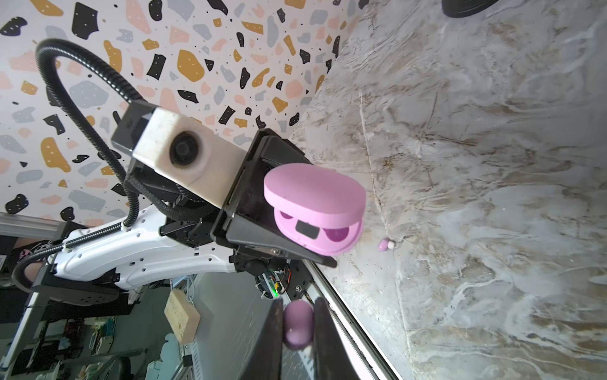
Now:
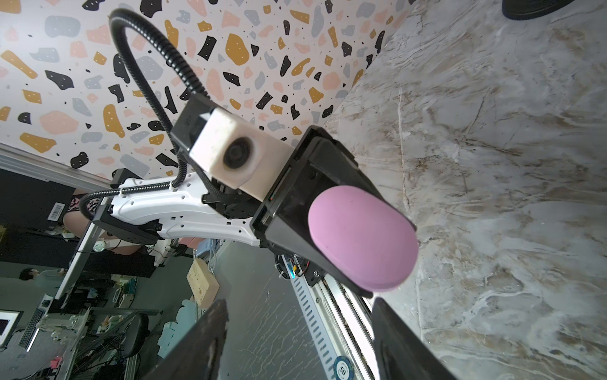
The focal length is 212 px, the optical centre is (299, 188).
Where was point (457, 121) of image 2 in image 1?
[415, 118]
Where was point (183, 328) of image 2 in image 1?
[168, 366]
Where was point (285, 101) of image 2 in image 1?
[248, 113]
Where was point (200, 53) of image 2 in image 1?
[149, 73]
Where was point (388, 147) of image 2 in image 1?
[354, 149]
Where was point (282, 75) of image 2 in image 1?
[242, 88]
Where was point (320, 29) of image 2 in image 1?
[275, 39]
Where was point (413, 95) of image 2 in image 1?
[373, 96]
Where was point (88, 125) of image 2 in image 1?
[23, 164]
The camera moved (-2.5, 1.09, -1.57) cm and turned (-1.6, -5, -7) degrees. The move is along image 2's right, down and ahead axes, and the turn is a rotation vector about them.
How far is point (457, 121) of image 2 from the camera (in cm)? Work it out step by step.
Same point in image 1: (415, 118)
Lens distortion: small
With the camera's turn undone = (415, 118) rotated by (1.6, 5, 7) degrees = (450, 124)
Disparity in x = 450 - 457 = -7 px, too small to triangulate
Depth ~ 40.2 cm
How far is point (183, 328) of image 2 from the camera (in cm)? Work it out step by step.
Same point in image 1: (168, 366)
Lens distortion: small, but non-square pixels can throw off triangulation
Depth ~ 130.1 cm
